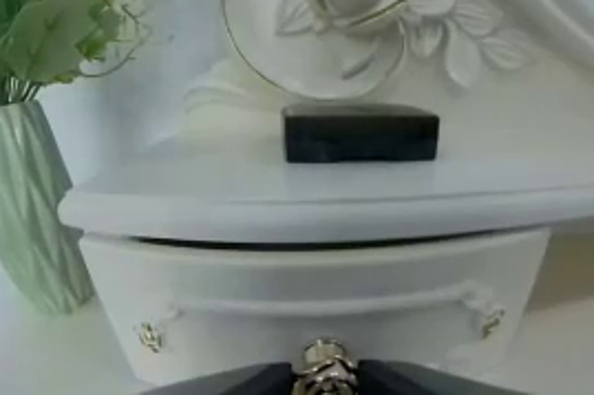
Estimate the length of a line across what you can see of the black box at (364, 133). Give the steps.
Real size ~ 6.1 cm
Opposite edges: (283, 133), (438, 133)
Apparent size = 438 - 283 = 155 px
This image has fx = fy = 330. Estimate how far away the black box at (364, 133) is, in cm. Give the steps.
Distance from the camera = focal length * real size / apparent size = 330 * 6.1 / 155 = 13.0 cm
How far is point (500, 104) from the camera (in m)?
0.21
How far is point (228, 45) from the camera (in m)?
0.19
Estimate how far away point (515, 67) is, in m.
0.21
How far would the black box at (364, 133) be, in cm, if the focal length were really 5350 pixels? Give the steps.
Distance from the camera = focal length * real size / apparent size = 5350 * 6.1 / 155 = 210.5 cm
